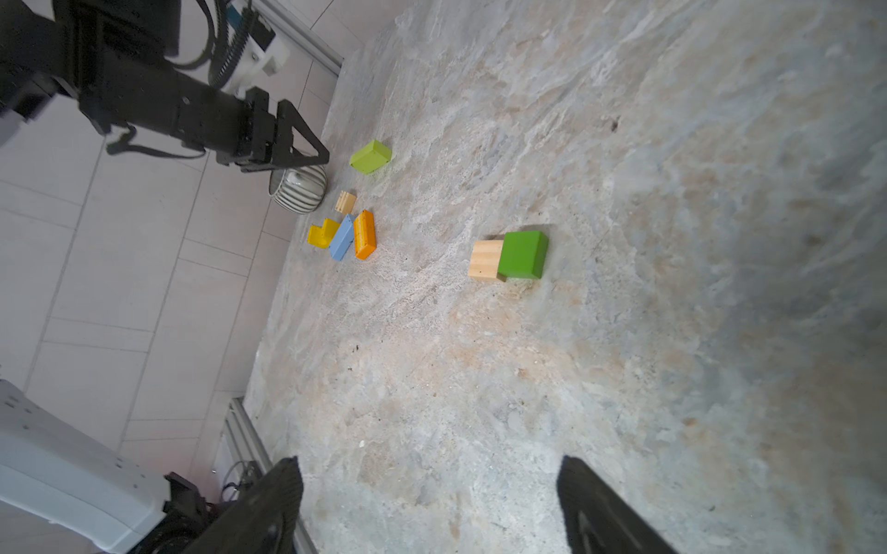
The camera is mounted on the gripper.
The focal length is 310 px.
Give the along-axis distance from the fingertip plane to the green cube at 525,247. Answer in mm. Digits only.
158

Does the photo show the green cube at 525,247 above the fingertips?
yes

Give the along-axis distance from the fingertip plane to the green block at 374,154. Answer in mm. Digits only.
396

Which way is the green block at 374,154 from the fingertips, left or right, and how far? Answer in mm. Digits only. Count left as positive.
67

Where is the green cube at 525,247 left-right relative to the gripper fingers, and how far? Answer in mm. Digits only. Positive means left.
-75

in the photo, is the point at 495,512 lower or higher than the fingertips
lower

